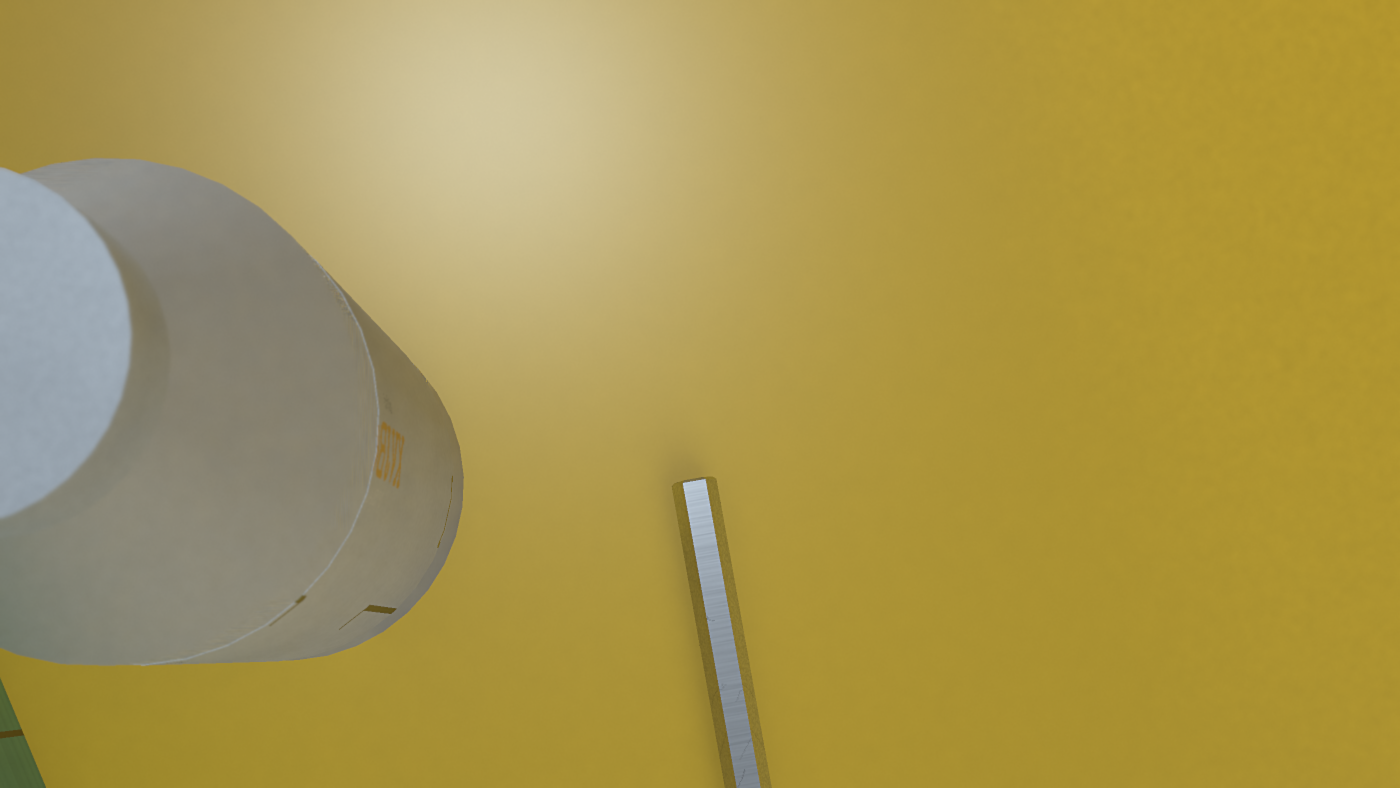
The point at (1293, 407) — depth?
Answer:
It's 32.1 centimeters away.
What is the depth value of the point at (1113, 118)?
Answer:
The point at (1113, 118) sits about 32.6 centimeters away.
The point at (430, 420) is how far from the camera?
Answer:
It's about 28.1 centimeters away.
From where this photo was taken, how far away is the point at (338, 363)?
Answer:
21.3 centimeters.
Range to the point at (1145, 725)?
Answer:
It's roughly 31.5 centimeters from the lens.
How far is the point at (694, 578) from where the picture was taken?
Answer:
Estimated at 31.2 centimeters.
